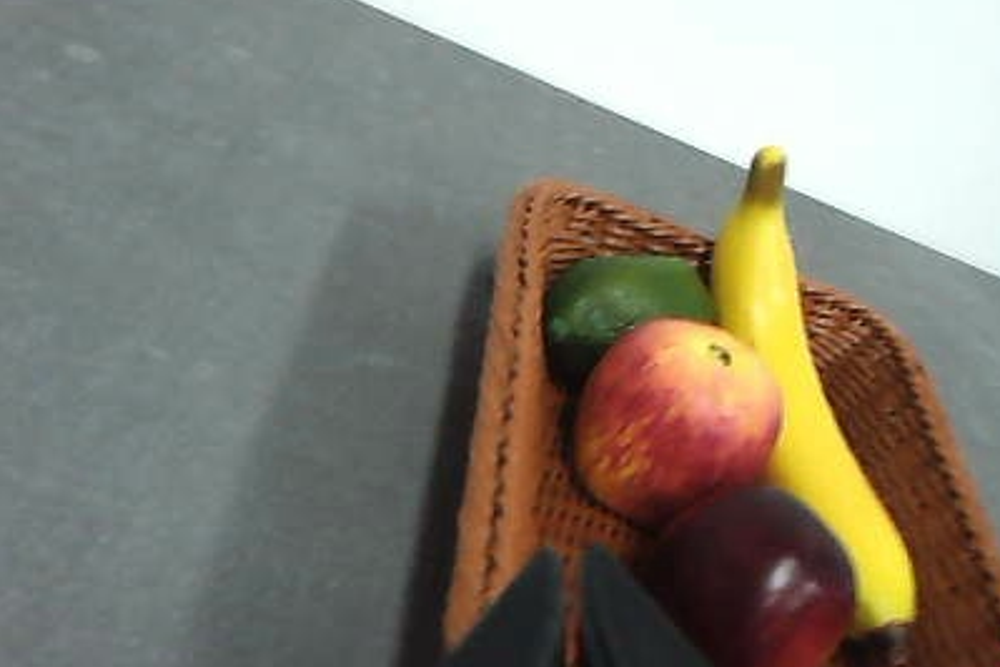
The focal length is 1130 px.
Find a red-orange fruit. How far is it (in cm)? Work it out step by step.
Pixel: (675, 420)
Opposite edges: (573, 453), (774, 374)
Size in the image = √((774 − 573)² + (453 − 374)²) = 216 px
Physical size ≈ 7.5 cm
Distance from the camera = focal length × physical size ÷ size in the image = 1130 × 7.5 ÷ 216 = 39.2 cm
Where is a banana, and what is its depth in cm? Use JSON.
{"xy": [803, 382], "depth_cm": 44.7}
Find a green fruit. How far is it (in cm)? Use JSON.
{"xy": [617, 307], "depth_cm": 43.2}
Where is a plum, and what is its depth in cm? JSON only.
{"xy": [760, 588], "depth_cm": 32.6}
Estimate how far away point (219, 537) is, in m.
0.336
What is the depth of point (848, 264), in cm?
72.8
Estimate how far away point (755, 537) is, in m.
0.336
